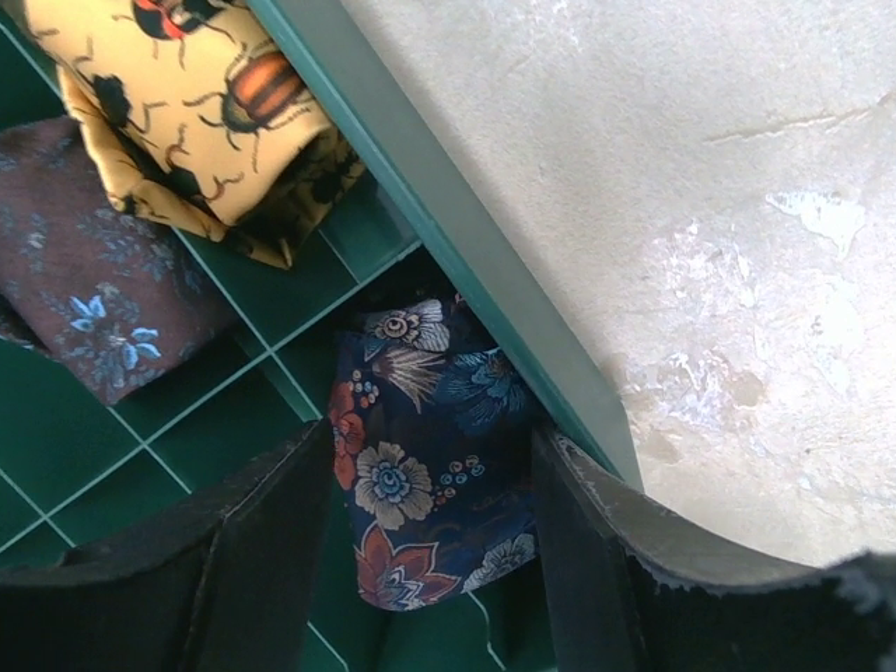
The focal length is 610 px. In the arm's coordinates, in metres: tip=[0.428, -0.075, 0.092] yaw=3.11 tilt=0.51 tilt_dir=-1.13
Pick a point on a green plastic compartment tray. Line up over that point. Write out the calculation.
Green plastic compartment tray: pixel (11, 469)
Going straight down, the gripper lands at: (432, 438)
Gap right in the picture ≈ -0.157 m
Gap up in the picture ≈ -0.044 m
Picture right, in the arm's axes = (cos(yaw), sin(yaw)) = (cos(3.11), sin(3.11)) = (-1.000, 0.032)
Picture up, in the arm's axes = (-sin(yaw), cos(yaw)) = (-0.032, -1.000)
Move = gap right × picture right + gap up × picture up = -0.157 × (-1.000, 0.032) + (-0.044) × (-0.032, -1.000) = (0.158, 0.039) m
Target = tip + move = (0.428, -0.075) + (0.158, 0.039) = (0.586, -0.036) m
Distance to move = √(0.158² + 0.039²) = 0.163 m
Already lined up (within 0.02 m)? 0.163 ≥ 0.02, so no
